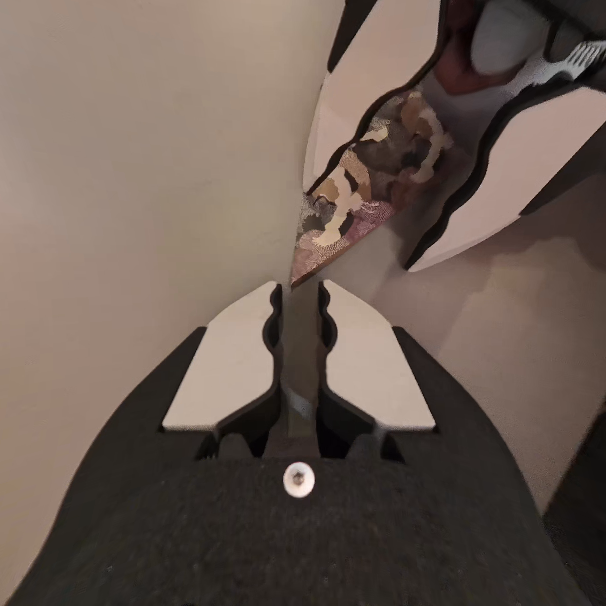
In this picture, how far from the camera is point (493,208) in millimeters? Return JSON. -> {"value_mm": 110}
Camera-to-paper seen at (354,196) range in millimeters? Return JSON. -> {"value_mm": 160}
Pick the nearer of point (366,420) and point (0,558). Return JSON. -> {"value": "point (366,420)"}
what is distance between point (366,420) and the paper seen at (354,196)
In millimeters, please. Return JSON. -> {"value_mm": 137}
How far is point (0,558) located from point (451,245) in millimeters? Return JSON. -> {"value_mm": 261}
